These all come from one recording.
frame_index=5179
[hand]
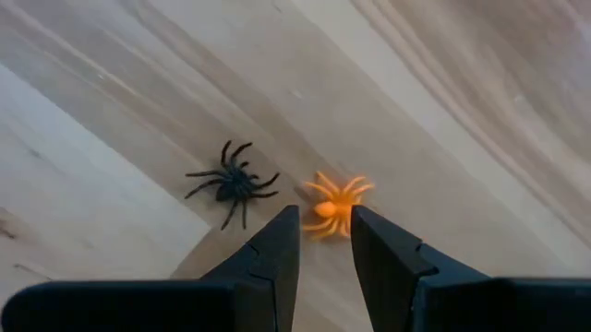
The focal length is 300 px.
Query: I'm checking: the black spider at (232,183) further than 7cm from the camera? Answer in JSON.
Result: {"result": true}
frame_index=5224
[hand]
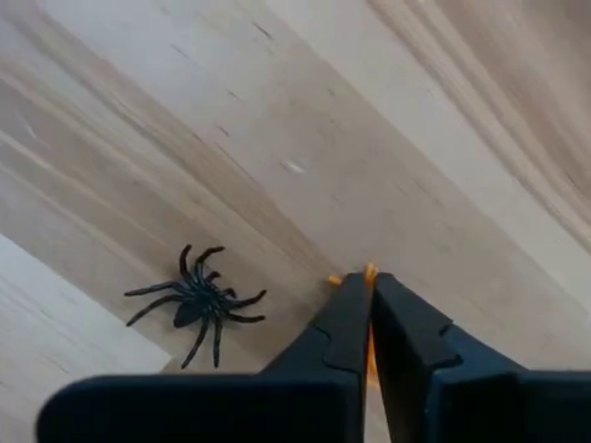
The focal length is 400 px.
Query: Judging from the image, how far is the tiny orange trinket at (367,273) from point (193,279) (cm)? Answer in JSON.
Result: {"result_cm": 4.6}
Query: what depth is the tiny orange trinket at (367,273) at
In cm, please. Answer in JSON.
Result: {"result_cm": 10.6}
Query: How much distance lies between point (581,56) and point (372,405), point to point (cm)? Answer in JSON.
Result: {"result_cm": 11.1}
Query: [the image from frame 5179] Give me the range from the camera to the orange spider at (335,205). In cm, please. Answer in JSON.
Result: {"result_cm": 12.2}
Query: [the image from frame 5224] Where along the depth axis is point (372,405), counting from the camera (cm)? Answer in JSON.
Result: {"result_cm": 11.8}
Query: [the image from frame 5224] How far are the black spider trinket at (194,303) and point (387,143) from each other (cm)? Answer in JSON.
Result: {"result_cm": 6.6}
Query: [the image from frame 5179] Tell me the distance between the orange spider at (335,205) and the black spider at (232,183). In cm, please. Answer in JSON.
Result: {"result_cm": 4.2}
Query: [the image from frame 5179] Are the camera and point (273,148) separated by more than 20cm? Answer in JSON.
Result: {"result": false}
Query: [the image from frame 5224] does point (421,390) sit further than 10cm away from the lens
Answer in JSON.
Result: {"result": false}
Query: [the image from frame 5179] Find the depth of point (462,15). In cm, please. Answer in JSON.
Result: {"result_cm": 12.2}
